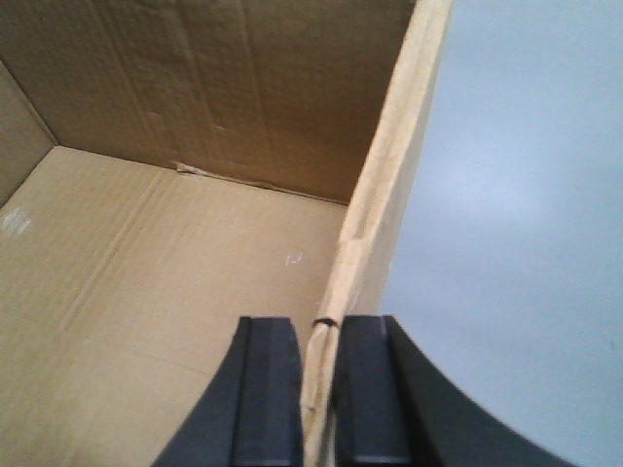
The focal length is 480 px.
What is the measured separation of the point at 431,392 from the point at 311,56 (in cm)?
19.9

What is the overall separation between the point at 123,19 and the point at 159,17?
0.082ft

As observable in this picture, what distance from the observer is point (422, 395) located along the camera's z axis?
8.4cm

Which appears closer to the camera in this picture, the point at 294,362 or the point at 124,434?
the point at 294,362

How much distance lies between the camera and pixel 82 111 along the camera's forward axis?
355mm

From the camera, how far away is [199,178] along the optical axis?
1.225 feet

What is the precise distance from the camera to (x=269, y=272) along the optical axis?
327 millimetres

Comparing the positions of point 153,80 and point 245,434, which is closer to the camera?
point 245,434

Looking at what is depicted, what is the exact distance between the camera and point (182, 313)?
0.31 m

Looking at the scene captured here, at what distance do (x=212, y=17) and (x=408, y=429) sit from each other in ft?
0.74

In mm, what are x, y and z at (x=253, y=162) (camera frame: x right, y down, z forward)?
(-41, -39, 344)

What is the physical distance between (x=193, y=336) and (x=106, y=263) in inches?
3.51

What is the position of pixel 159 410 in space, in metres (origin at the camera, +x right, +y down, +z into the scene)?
(-0.088, 0.112, 0.281)

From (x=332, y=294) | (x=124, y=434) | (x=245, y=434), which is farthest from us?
(x=124, y=434)

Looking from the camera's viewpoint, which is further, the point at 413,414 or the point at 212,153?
the point at 212,153

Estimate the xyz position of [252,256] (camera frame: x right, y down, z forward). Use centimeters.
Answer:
(-4.1, 2.7, 33.5)

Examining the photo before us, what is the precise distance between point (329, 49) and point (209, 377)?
20.2cm

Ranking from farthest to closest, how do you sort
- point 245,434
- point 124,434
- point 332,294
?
point 124,434 > point 332,294 > point 245,434

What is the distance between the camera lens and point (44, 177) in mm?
390

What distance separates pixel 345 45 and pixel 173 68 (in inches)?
4.45

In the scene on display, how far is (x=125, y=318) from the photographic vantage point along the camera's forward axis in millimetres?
316

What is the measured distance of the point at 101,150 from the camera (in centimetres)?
39.2

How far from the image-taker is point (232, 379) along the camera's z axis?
0.09m
